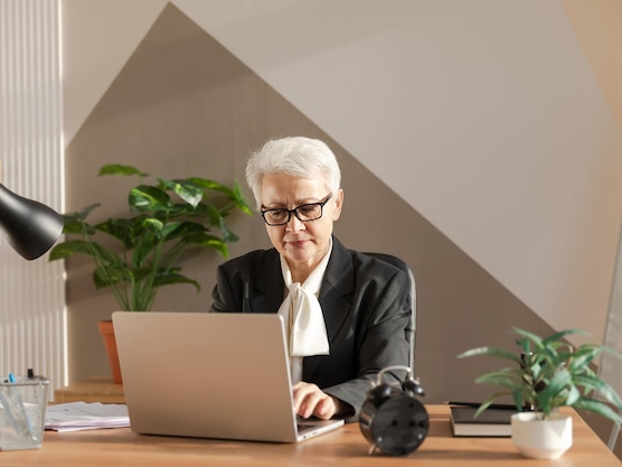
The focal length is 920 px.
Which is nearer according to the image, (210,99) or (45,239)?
(45,239)

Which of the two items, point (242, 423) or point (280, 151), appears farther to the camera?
point (280, 151)

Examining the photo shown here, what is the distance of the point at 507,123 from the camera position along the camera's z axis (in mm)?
3728

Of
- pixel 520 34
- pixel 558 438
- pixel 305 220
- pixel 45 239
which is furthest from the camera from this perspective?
pixel 520 34

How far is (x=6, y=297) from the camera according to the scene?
4126 mm

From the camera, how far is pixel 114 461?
1.57m

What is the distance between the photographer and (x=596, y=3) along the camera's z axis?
144 inches

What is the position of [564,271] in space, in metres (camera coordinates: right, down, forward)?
(1.02, 0.15, 3.70)

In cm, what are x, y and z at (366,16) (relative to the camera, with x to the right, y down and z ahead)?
(23, -90, 383)

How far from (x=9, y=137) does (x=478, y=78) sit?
209cm

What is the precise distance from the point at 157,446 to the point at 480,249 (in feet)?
7.57

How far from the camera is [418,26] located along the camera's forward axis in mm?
3790

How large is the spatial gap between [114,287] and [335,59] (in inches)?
52.5

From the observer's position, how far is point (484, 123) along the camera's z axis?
3.74 metres

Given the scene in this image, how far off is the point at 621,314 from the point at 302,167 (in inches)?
55.5

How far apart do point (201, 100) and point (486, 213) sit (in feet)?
4.29

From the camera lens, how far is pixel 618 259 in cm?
319

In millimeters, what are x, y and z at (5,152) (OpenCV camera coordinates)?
(-1380, -363, 4169)

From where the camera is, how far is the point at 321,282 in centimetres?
238

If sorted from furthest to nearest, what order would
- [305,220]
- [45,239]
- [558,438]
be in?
[305,220] > [45,239] > [558,438]

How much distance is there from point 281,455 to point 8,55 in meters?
3.11

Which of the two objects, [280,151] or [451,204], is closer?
[280,151]

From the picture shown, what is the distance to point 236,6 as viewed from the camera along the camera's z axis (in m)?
3.96
